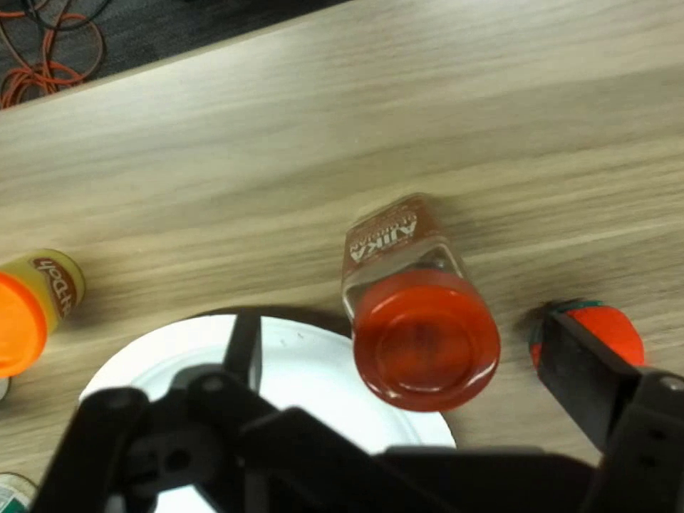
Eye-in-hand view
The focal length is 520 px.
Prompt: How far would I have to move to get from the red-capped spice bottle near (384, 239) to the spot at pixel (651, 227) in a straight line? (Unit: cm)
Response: 13.4 centimetres

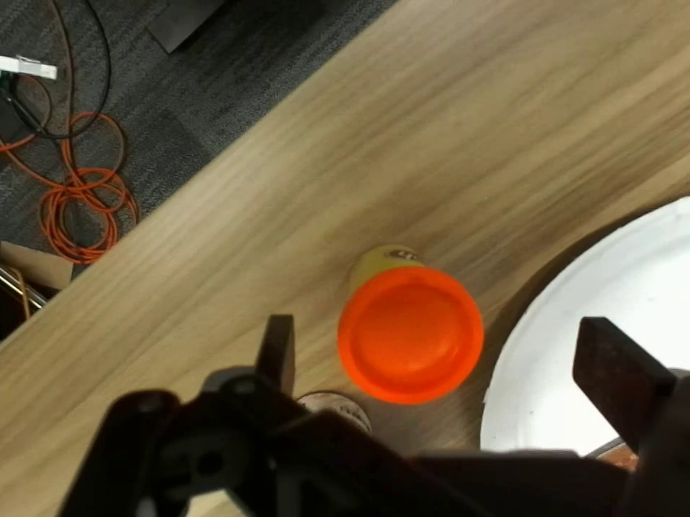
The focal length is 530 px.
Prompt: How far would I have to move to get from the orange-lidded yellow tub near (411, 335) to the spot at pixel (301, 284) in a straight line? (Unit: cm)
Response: 6.6 centimetres

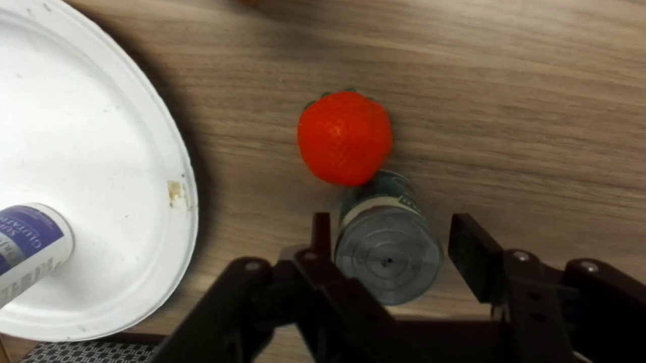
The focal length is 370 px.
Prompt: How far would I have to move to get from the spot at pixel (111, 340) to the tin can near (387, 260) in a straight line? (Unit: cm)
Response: 20.5 centimetres

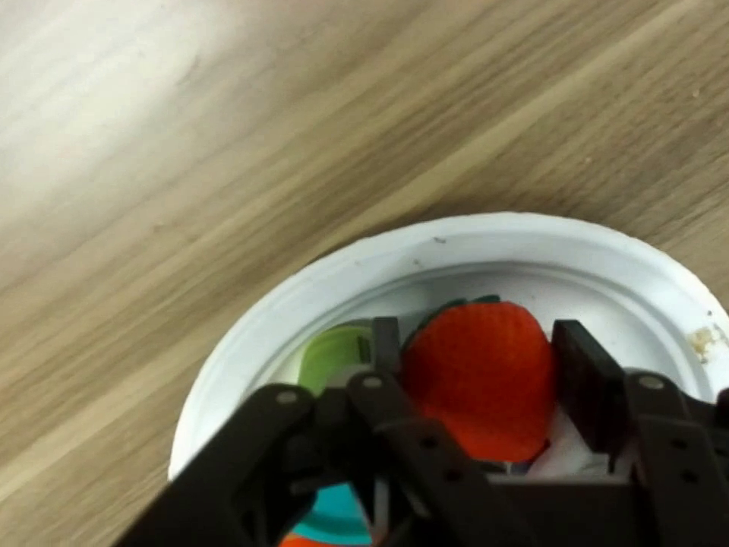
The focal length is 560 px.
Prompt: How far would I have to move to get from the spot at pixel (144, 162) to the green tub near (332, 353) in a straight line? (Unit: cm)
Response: 8.6 centimetres

